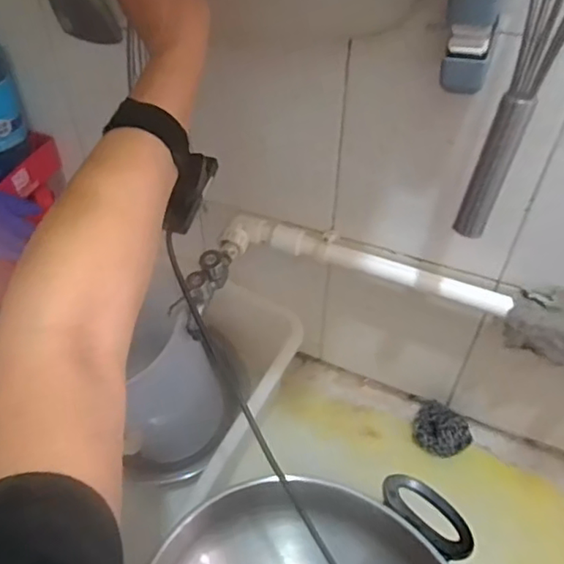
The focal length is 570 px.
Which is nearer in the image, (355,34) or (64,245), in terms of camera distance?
(64,245)

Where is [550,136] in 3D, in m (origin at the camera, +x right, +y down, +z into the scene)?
(0.242, -0.138, 0.559)

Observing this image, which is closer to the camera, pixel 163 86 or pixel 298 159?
pixel 163 86

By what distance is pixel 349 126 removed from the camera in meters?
0.629

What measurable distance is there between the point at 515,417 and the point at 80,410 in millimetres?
758

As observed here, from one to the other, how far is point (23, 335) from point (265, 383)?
52.9 cm

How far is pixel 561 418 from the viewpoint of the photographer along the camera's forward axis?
0.858 meters

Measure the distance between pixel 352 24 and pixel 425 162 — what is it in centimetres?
16.6

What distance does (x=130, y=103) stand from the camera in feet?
1.228

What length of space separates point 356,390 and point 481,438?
0.185 meters

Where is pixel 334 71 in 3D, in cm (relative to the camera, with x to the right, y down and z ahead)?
(5.2, -22.1, 58.8)

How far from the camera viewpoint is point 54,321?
301 mm

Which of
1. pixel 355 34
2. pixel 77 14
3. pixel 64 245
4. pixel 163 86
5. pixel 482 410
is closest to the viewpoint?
pixel 64 245

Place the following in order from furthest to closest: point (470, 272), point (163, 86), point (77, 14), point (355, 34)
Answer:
1. point (470, 272)
2. point (77, 14)
3. point (355, 34)
4. point (163, 86)

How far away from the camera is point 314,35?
561mm

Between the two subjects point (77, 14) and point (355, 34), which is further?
point (77, 14)

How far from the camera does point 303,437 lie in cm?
87.9

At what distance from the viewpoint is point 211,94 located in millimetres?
655

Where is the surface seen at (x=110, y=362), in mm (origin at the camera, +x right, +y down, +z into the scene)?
(-101, 45, 326)

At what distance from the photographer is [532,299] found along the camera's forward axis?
0.668 meters

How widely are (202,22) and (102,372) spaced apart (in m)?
0.279

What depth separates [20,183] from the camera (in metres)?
0.796

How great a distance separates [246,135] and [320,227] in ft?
0.500
